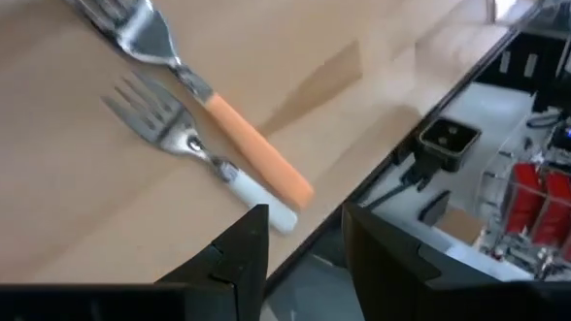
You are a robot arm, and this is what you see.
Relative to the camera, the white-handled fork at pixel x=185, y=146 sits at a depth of 16.8 centimeters.
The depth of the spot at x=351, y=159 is 28.6 centimeters.
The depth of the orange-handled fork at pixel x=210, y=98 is 16.7 centimeters.
